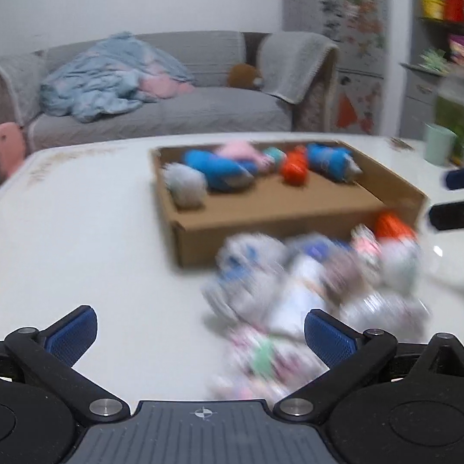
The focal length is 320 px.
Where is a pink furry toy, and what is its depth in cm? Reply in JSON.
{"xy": [238, 150], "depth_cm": 46.2}
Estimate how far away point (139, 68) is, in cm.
149.4
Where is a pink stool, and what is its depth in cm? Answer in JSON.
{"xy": [8, 144], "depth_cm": 105.1}
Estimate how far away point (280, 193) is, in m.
0.44
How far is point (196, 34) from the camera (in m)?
1.62
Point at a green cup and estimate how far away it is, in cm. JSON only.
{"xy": [440, 138], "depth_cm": 56.2}
